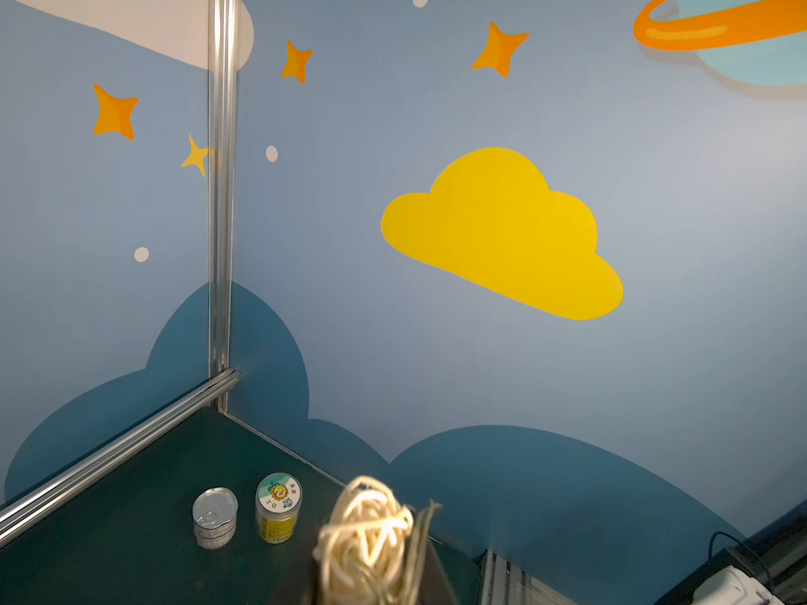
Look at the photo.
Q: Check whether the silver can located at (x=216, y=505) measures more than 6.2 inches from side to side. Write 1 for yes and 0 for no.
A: 0
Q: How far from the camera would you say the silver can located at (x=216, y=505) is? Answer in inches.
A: 23.2 inches
